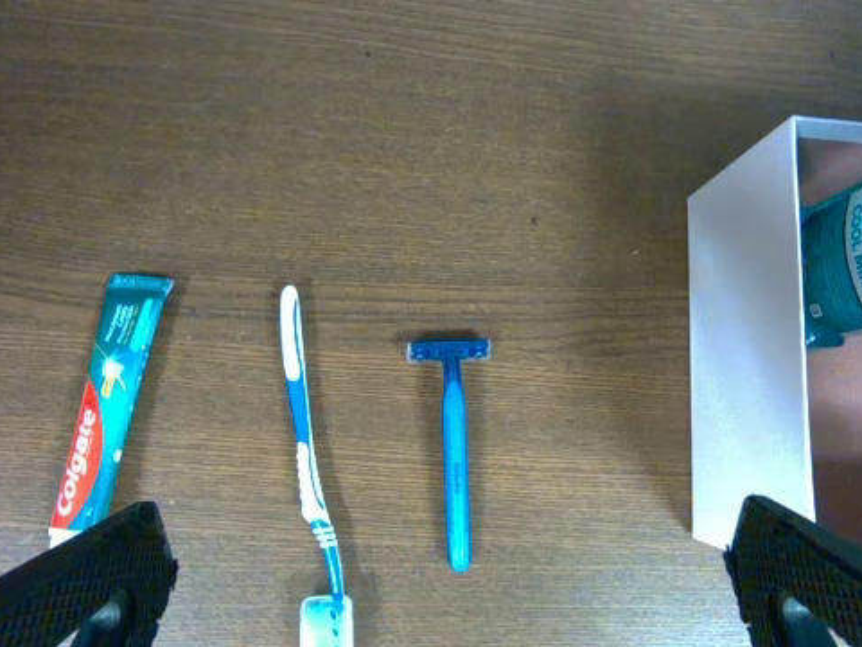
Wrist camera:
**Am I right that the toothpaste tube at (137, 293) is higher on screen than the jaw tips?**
Yes.

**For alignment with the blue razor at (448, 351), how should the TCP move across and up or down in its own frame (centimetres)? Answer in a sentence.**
Shift 0.3 centimeters left and 7.1 centimeters down.

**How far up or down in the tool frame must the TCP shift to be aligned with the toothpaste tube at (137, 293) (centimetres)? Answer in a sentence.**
Go 4.1 centimeters down.

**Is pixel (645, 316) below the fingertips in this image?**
No.

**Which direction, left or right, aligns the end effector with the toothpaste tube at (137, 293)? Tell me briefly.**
Left, I think.

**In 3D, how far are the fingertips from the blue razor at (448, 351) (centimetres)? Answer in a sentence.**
It's 20.5 centimeters.

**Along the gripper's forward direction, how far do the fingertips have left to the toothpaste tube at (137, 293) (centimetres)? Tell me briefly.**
Roughly 19.6 centimeters.

